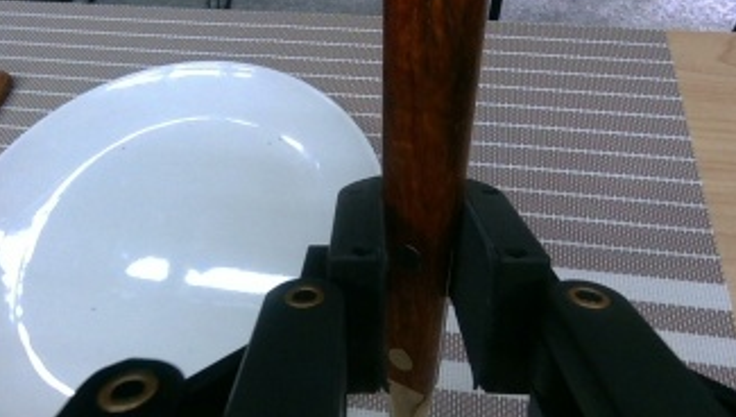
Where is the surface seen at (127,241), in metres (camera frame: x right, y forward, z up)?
(-0.112, 0.229, -0.015)

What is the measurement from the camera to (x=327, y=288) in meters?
0.073

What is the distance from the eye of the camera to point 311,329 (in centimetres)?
6.5

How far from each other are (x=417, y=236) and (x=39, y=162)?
0.231 meters

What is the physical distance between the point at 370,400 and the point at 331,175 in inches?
3.95

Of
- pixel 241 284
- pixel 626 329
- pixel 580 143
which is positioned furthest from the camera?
pixel 580 143

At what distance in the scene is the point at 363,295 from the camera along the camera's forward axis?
77 mm

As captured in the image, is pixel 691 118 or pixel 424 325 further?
pixel 691 118

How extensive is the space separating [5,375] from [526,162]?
0.798ft

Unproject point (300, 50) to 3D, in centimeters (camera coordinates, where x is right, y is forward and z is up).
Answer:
(-3.9, 28.4, 9.1)

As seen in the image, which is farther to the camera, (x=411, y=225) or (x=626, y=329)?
(x=411, y=225)

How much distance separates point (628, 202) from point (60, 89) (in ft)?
1.020

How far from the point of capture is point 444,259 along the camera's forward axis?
0.315 feet

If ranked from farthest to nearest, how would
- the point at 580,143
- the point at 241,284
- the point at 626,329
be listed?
the point at 580,143, the point at 241,284, the point at 626,329

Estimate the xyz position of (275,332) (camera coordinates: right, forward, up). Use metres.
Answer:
(-0.012, 0.064, -0.016)

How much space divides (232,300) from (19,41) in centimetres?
23.5

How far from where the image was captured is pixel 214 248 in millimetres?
225

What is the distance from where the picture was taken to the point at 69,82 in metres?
0.285

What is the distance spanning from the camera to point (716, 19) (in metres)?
1.076

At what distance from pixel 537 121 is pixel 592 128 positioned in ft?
0.087

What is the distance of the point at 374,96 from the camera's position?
0.868ft

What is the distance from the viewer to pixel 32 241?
0.754 feet
